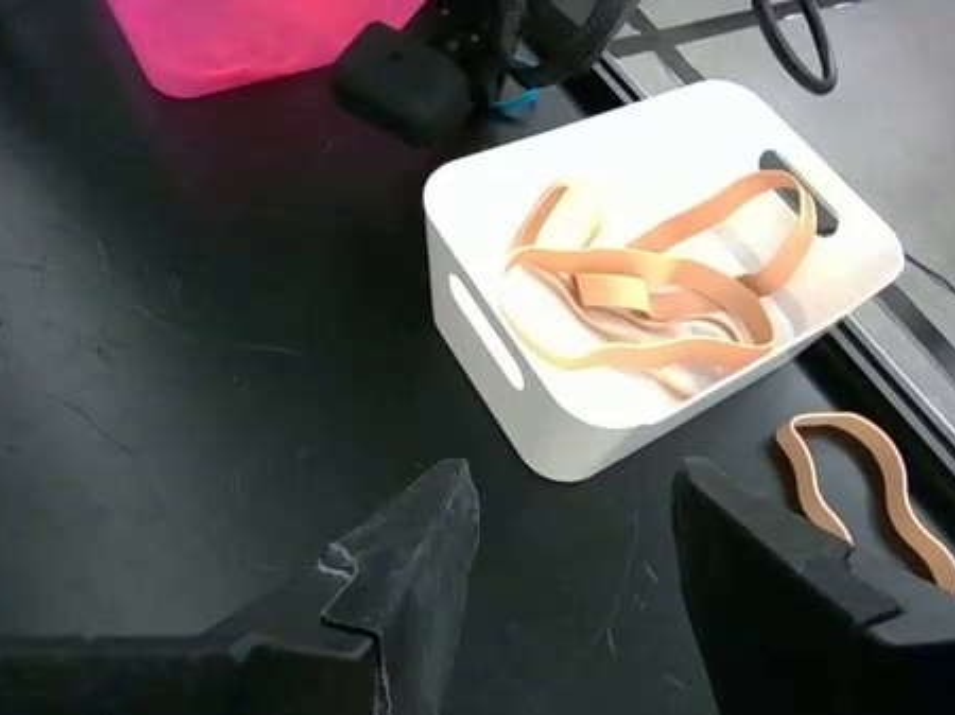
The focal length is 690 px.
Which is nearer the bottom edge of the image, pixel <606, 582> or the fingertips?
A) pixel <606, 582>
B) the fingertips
A
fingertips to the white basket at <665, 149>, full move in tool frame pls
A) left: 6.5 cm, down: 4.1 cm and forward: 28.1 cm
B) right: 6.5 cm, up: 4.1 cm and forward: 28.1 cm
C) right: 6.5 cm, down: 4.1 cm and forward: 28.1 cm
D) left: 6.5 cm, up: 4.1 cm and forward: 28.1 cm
B
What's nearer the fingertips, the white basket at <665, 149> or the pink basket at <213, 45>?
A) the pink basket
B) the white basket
B
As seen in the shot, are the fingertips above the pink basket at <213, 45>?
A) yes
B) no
B
